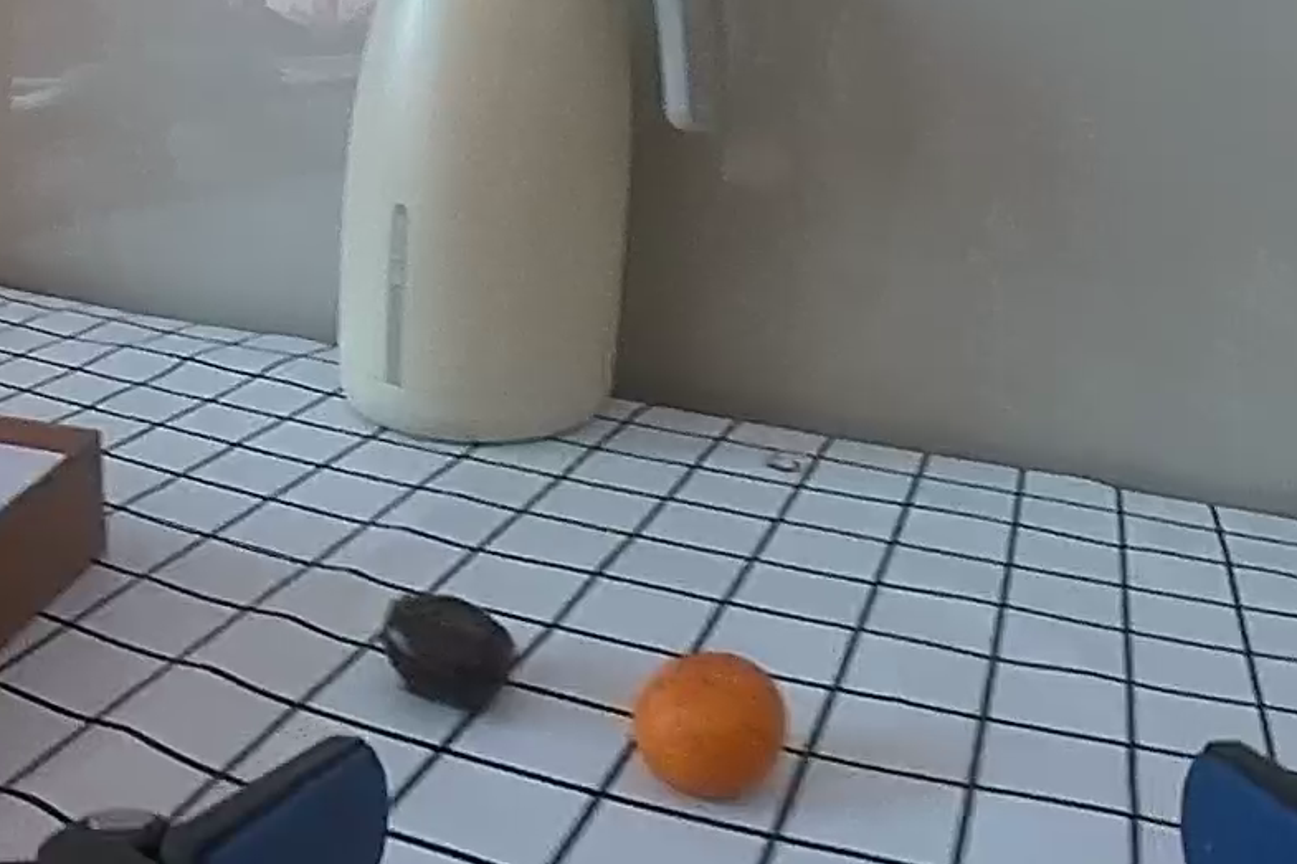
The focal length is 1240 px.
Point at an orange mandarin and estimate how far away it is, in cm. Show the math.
Position in the image: (706, 722)
Edge pixels: (630, 726), (788, 726)
Apparent span = 788 − 630 = 158 px
Physical span ≈ 4.1 cm
Depth = focal length × physical span / apparent span = 1240 × 4.1 / 158 = 32.2 cm
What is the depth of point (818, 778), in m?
0.33
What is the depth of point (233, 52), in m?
0.63
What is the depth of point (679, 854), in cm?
29.4
